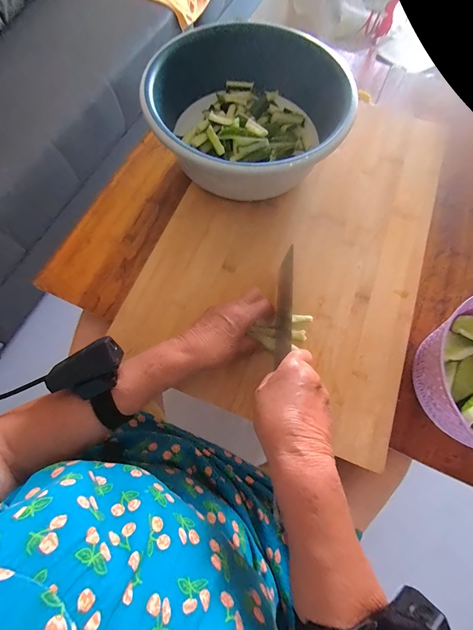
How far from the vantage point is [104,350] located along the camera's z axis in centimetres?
27.6

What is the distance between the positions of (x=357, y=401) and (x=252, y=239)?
27.7 centimetres

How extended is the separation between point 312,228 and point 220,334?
254mm

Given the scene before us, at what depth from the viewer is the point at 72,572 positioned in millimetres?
165

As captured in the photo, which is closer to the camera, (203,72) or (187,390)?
(187,390)

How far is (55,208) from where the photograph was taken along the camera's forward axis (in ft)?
2.779

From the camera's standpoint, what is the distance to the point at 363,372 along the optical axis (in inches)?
14.79

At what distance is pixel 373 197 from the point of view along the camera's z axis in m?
0.469

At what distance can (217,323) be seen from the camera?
0.327 metres

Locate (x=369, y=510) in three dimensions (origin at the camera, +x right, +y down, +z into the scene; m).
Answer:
(0.186, 0.274, 0.389)

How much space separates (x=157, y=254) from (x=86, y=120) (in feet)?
2.163

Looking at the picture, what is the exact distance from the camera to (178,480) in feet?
1.096

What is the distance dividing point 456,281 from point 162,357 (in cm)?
47.2

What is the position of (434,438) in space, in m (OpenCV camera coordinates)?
(0.263, 0.164, 0.368)

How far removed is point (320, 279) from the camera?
16.36 inches

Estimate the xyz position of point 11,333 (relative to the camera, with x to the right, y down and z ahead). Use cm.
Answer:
(-70.4, 5.8, 87.0)

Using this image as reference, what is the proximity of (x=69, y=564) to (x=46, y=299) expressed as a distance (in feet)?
3.000

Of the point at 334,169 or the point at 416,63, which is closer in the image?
the point at 334,169

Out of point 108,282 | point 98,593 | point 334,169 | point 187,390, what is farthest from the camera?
point 334,169

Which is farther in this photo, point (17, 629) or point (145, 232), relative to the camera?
point (145, 232)

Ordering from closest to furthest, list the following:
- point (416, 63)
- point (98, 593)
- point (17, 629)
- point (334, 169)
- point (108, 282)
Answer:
point (17, 629), point (98, 593), point (108, 282), point (334, 169), point (416, 63)

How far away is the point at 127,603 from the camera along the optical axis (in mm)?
175

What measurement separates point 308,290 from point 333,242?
0.099 m
